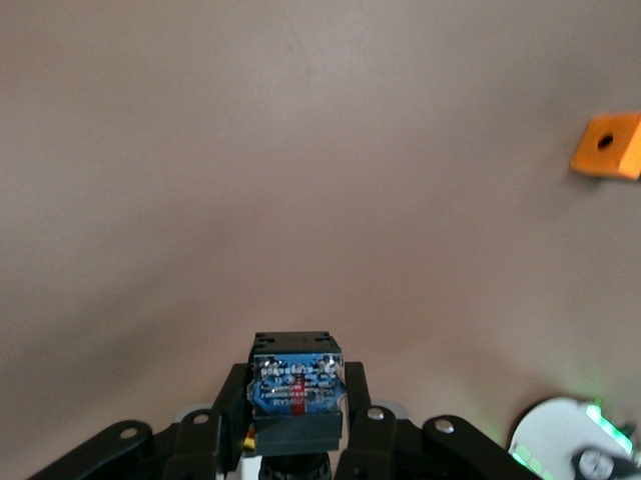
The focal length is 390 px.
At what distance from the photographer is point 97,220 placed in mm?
438

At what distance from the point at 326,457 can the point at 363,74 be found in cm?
41.8

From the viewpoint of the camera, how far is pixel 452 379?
0.595m

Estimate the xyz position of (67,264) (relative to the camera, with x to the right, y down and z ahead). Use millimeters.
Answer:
(-295, 26, 443)

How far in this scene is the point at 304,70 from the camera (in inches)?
17.42

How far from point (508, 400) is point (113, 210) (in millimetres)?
646

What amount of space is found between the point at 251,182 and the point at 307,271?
13.4 cm

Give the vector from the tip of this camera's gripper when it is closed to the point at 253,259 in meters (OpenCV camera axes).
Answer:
(-0.076, -0.037, 0.322)

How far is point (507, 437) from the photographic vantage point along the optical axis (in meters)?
0.647

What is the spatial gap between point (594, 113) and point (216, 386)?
0.635 metres

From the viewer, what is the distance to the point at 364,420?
0.375 ft

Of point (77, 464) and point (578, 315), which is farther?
point (578, 315)

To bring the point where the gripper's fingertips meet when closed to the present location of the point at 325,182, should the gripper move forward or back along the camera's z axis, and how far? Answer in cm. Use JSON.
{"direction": "forward", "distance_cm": 31.6}

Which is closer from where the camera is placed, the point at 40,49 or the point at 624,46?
the point at 40,49

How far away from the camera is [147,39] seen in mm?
404

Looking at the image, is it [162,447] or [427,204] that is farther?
[427,204]

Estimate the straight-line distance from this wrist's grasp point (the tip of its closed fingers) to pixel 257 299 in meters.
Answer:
0.344

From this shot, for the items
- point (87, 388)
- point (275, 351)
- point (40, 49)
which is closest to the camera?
point (275, 351)

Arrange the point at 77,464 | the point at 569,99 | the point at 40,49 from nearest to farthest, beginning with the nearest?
1. the point at 77,464
2. the point at 40,49
3. the point at 569,99

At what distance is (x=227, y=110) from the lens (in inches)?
17.21

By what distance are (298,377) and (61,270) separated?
420 millimetres

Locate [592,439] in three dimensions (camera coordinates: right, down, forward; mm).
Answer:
(402, 296, 573)

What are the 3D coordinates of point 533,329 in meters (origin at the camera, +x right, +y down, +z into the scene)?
(0.329, 0.138, 0.602)

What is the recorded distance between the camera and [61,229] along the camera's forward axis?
43.3cm

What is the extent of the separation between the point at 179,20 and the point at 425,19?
277 mm

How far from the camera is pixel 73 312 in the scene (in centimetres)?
45.7

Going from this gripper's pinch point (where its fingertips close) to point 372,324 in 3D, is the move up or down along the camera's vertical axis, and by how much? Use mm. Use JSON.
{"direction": "down", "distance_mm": 56}
